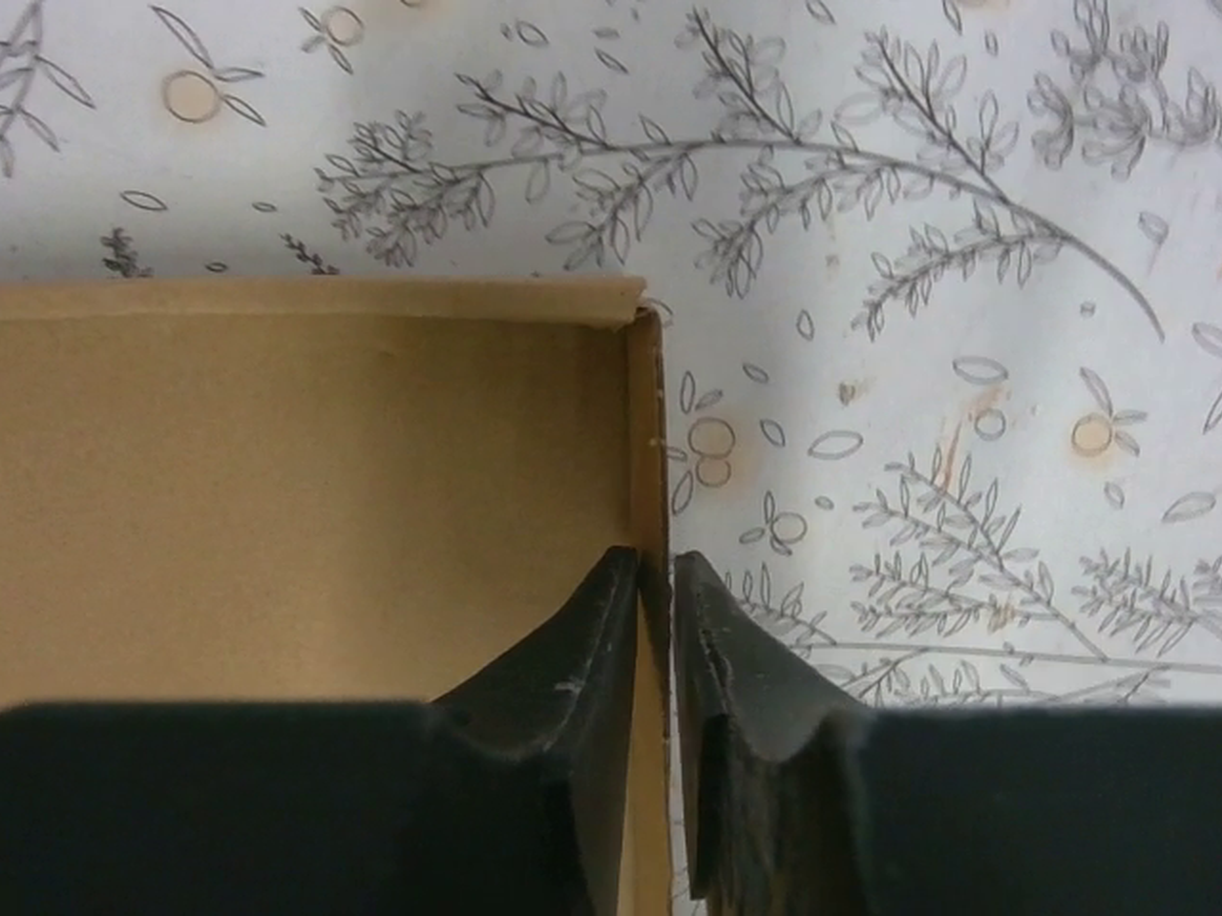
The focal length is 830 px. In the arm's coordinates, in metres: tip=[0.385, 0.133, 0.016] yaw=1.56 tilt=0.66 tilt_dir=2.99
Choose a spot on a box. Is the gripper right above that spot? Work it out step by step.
Box: pixel (214, 487)
Spot straight below the gripper: (647, 546)
Error right in the image ≈ -0.079 m
Error up in the image ≈ 0.015 m
Image right, in the arm's axes = (cos(yaw), sin(yaw)) = (cos(1.56), sin(1.56)) = (0.011, 1.000)
Image up, in the arm's axes = (-sin(yaw), cos(yaw)) = (-1.000, 0.011)
Move = error right × image right + error up × image up = -0.079 × (0.011, 1.000) + 0.015 × (-1.000, 0.011) = (-0.016, -0.079) m
Target = tip + move = (0.385, 0.133) + (-0.016, -0.079) = (0.369, 0.054) m
Length of the move = √((-0.016)² + (-0.079)²) = 0.081 m
Lined up (within 0.02 m)? 0.081 ≥ 0.02, so no
